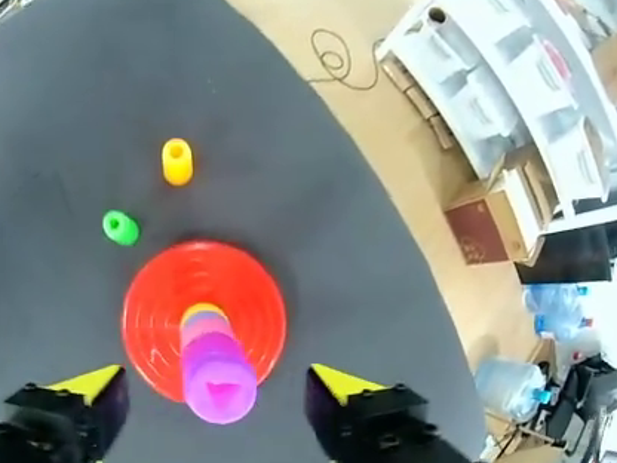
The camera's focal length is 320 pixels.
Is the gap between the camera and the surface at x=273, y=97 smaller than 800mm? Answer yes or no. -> Yes.
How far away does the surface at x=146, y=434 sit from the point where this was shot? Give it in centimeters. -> Approx. 26.4cm.
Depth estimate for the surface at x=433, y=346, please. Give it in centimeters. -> Approx. 41.0cm.
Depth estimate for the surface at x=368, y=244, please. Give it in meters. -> Approx. 0.389m.
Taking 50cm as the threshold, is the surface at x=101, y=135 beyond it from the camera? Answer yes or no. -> No.
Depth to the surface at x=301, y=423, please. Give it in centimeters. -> Approx. 32.9cm.
